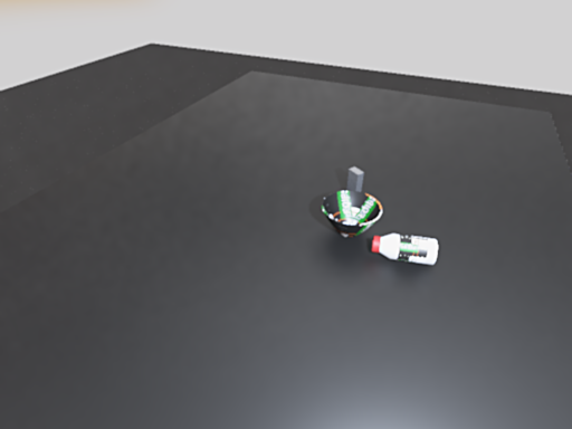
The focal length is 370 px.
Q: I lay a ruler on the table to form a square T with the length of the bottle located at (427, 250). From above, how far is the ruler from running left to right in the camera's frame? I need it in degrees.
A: 79 deg
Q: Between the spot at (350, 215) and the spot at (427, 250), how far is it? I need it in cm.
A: 18 cm
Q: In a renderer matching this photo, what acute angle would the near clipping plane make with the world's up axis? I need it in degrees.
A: 37 deg
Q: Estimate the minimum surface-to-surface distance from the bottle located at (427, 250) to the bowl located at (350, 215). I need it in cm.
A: 2 cm
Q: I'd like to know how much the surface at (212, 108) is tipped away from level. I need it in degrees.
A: 0 deg
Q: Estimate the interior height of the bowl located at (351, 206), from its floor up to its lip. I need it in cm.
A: 6 cm
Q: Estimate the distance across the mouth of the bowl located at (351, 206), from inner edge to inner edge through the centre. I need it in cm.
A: 11 cm
